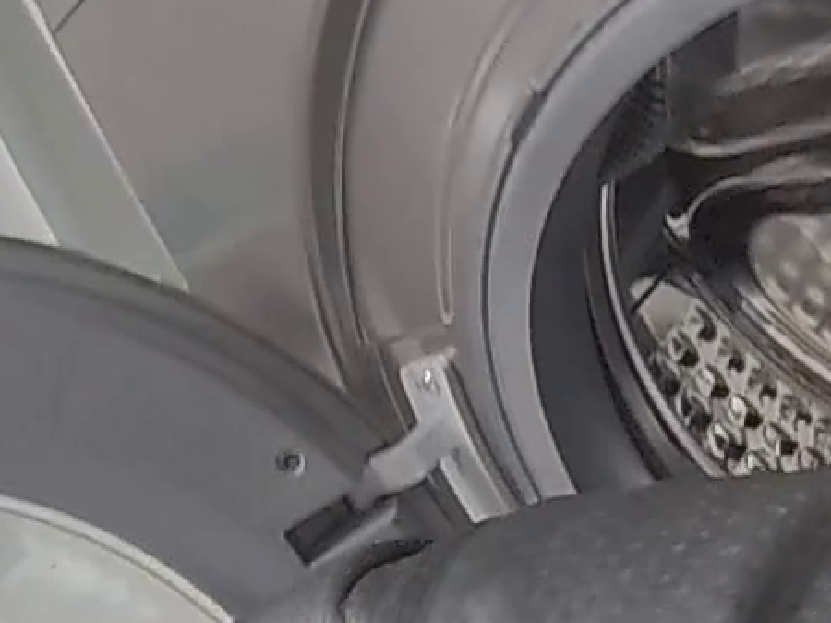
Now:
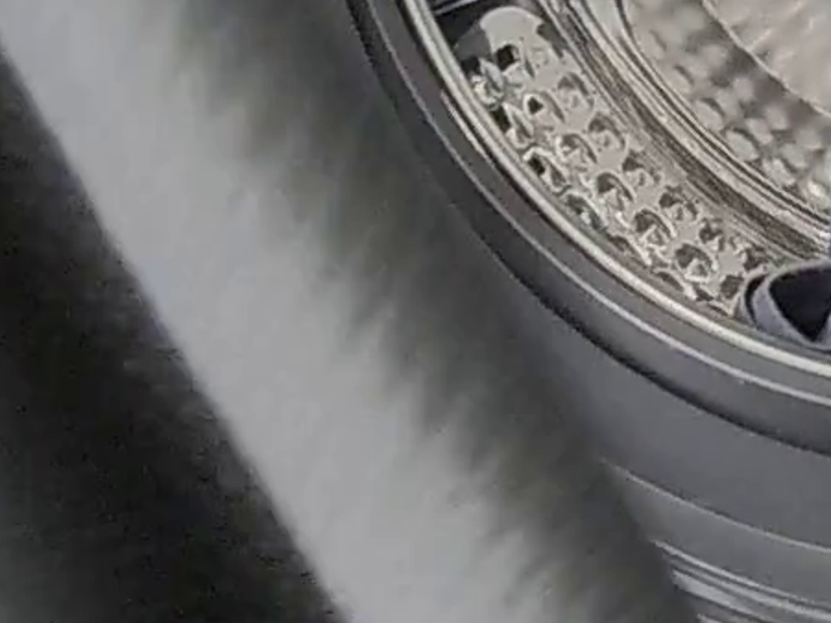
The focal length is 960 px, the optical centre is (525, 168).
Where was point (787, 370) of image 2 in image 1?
out of view
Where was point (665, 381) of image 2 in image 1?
out of view
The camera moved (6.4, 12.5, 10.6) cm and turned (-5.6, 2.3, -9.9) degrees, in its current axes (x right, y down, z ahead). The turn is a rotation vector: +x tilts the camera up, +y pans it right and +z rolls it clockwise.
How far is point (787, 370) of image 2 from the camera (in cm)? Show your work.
In image 1: out of view, so can't triangulate
Depth ≈ 26.9 cm
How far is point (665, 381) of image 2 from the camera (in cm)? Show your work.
In image 1: out of view, so can't triangulate
Depth ≈ 27.3 cm
